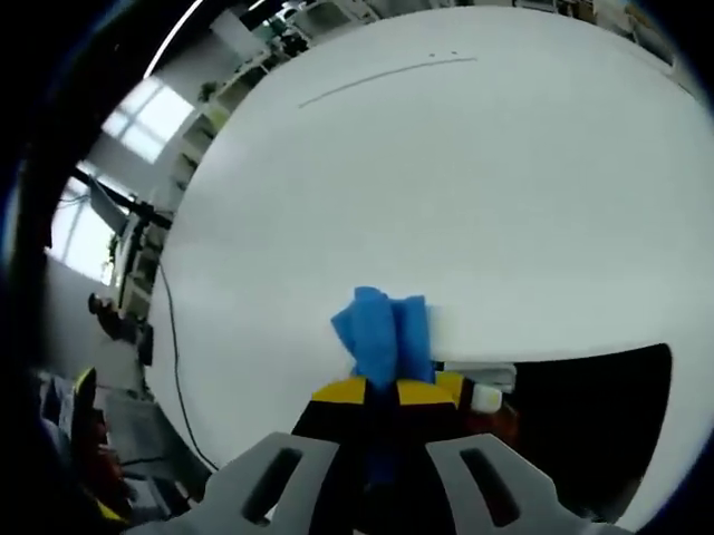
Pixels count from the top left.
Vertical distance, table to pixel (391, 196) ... 0.0 cm
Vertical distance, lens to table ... 14.2 cm
